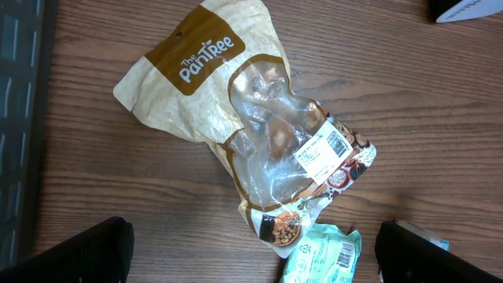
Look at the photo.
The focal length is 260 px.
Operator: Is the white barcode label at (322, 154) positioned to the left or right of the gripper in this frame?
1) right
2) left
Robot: 1)
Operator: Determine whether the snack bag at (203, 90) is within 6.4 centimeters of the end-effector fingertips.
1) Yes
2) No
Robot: 2)
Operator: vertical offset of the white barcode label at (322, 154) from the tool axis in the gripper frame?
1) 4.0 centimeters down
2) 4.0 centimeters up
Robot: 1)
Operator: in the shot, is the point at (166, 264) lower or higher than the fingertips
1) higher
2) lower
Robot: 2)
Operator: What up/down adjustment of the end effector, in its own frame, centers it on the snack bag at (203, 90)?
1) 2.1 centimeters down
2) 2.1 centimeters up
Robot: 2)
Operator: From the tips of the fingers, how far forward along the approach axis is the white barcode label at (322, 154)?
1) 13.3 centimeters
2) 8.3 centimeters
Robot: 1)
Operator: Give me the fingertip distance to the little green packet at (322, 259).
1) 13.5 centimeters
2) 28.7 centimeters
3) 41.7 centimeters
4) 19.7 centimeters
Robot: 4)
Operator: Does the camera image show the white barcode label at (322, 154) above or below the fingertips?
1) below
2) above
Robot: 2)
